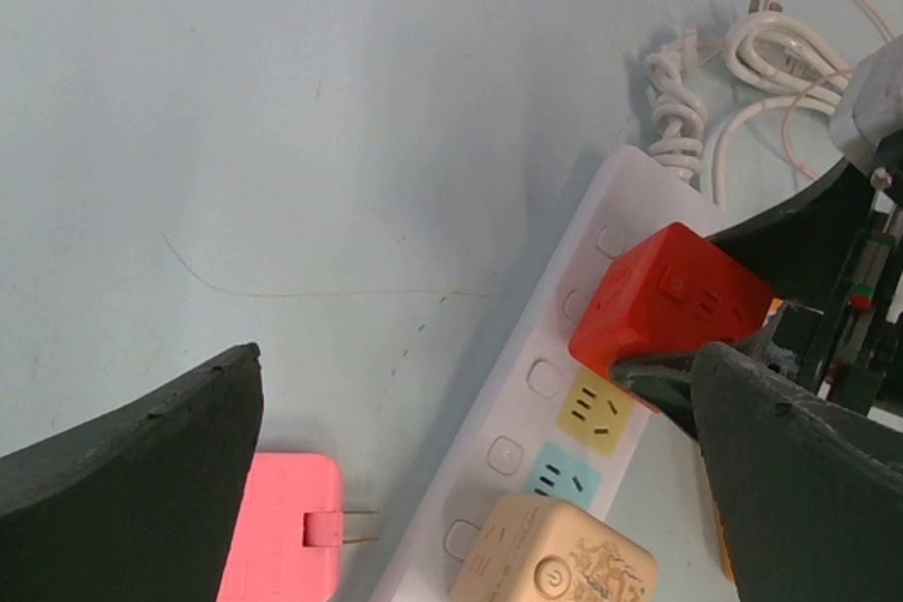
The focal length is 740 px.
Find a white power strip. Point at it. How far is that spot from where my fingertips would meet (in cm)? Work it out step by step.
Where the fingertips would meet: at (475, 363), depth ≈ 14.9 cm
White power strip: at (540, 448), depth ≈ 34.8 cm
Forward = object depth - fingertip depth = 34.8 - 14.9 = 19.9 cm
Right of the fingertips ≈ 2.9 cm
Down from the fingertips ≈ 6.6 cm
Total distance = √(forward² + right² + down²) = √(19.9² + 2.9² + 6.6²) = 21.2 cm
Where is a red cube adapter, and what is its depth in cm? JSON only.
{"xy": [677, 301], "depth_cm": 31.8}
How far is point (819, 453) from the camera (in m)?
0.091
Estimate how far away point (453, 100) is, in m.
0.415
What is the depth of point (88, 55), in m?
0.354
